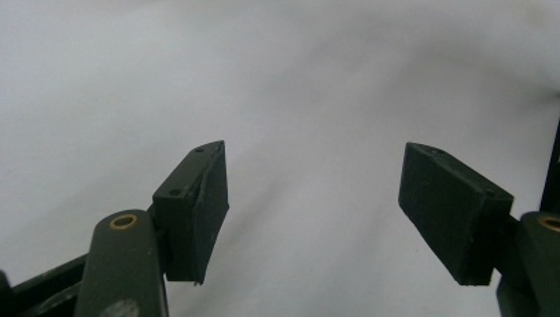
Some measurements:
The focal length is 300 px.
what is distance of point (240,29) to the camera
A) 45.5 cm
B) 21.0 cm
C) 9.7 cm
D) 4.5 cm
B) 21.0 cm
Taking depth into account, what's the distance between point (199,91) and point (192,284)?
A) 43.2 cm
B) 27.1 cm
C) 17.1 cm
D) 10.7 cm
D) 10.7 cm
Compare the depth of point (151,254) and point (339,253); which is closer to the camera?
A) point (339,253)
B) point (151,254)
B) point (151,254)
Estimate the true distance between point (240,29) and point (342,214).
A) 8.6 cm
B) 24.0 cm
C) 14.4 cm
C) 14.4 cm
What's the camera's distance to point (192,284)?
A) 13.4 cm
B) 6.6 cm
A) 13.4 cm
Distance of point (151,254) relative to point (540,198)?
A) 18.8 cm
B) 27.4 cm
B) 27.4 cm
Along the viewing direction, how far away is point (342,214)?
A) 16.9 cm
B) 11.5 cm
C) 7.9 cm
A) 16.9 cm
